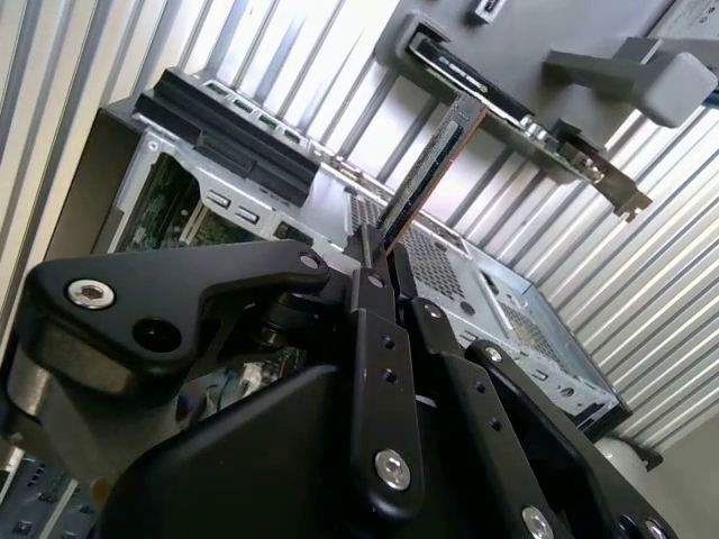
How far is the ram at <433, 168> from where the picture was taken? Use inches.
~5.4 inches
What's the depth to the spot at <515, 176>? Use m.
~0.389 metres
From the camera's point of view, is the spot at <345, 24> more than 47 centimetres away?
nope
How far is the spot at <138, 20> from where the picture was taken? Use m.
~0.317 metres
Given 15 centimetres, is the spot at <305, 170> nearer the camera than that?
nope
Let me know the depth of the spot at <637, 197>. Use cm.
~27.1 centimetres
